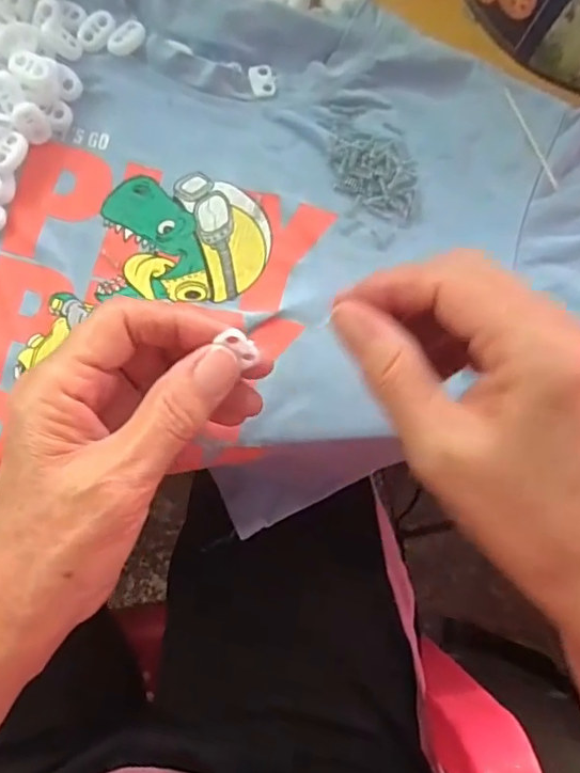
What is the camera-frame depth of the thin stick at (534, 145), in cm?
30.4
